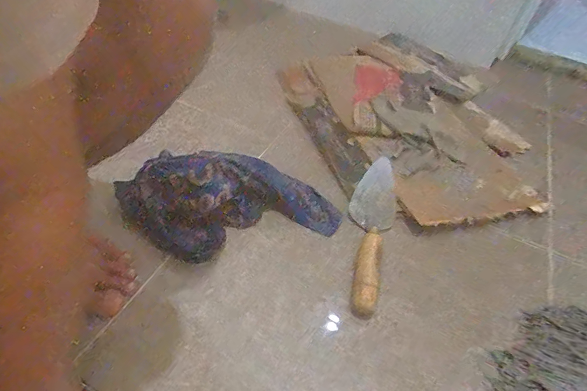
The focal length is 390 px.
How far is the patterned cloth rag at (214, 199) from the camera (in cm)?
56.7
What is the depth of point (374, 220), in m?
0.584
